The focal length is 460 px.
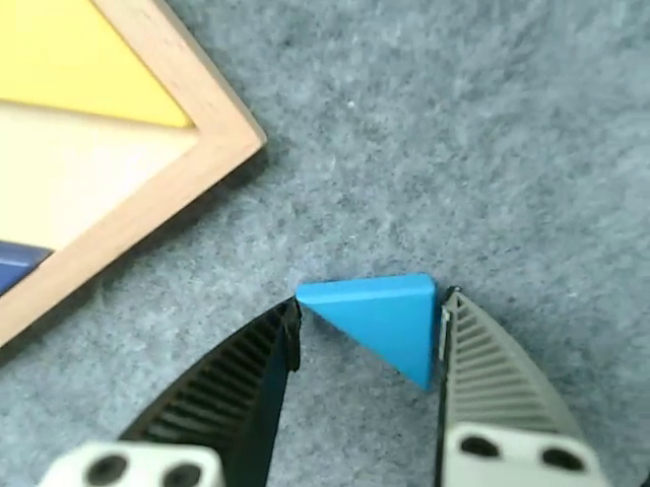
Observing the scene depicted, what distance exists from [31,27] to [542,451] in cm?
12.1

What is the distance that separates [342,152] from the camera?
10.7 centimetres

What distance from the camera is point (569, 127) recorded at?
0.340 ft

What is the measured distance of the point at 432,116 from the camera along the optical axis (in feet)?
0.339

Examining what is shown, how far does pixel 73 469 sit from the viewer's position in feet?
0.230

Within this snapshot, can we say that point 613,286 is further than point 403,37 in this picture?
Yes

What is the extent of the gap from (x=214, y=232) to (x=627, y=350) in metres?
0.117

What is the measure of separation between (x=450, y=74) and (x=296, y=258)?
5.7 cm

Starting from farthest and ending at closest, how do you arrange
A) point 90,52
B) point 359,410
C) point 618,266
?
point 359,410 > point 618,266 > point 90,52

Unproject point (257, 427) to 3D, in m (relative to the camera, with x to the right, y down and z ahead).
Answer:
(-0.013, 0.036, 0.090)

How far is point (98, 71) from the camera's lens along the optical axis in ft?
0.306

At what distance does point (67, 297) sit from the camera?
12.6cm

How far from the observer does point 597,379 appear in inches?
5.18

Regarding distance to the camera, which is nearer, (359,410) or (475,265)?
(475,265)

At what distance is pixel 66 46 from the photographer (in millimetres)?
91

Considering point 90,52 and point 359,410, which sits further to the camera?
point 359,410

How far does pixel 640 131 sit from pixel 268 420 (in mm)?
105

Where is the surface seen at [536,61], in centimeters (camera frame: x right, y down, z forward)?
(4.5, -3.9, 9.8)

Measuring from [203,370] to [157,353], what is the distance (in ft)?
0.141

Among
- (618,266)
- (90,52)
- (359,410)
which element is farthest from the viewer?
(359,410)

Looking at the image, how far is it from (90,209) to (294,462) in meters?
0.099

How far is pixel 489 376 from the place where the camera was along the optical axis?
0.092m

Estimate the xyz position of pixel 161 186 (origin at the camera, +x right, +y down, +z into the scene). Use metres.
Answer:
(-0.037, -0.013, 0.103)
